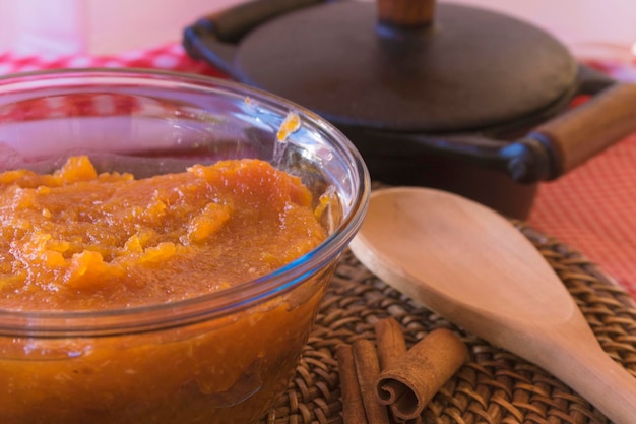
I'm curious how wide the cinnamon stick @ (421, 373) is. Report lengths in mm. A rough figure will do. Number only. 19
